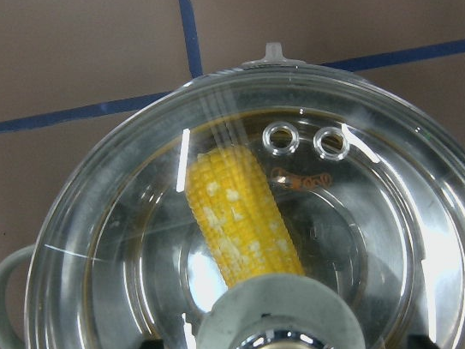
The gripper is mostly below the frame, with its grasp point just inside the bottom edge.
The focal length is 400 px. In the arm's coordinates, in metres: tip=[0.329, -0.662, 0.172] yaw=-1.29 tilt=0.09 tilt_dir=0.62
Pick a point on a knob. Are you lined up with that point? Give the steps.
Knob: pixel (277, 340)
Going straight down, the gripper lands at: (282, 345)
Error right in the image ≈ -0.003 m
Error up in the image ≈ 0.011 m
Image right, in the arm's axes = (cos(yaw), sin(yaw)) = (cos(-1.29), sin(-1.29)) = (0.277, -0.961)
Image up, in the arm's axes = (-sin(yaw), cos(yaw)) = (0.961, 0.277)
Move = error right * image right + error up * image up = -0.003 * (0.277, -0.961) + 0.011 * (0.961, 0.277) = (0.010, 0.006) m
Goal = tip + move = (0.329, -0.662) + (0.010, 0.006) = (0.339, -0.656) m
Length of the move = sqrt(0.010^2 + 0.006^2) = 0.012 m
Lined up (within 0.02 m)? 0.012 < 0.02, so yes
